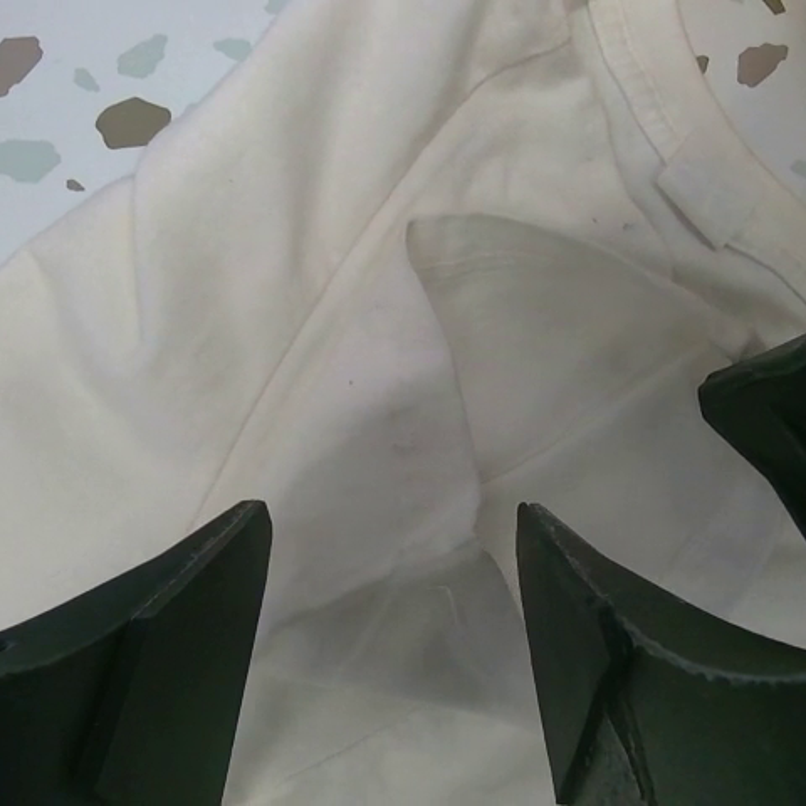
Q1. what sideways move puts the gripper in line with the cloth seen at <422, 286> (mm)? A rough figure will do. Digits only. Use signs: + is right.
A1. 7

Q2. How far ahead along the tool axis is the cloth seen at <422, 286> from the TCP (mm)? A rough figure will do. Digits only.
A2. 72

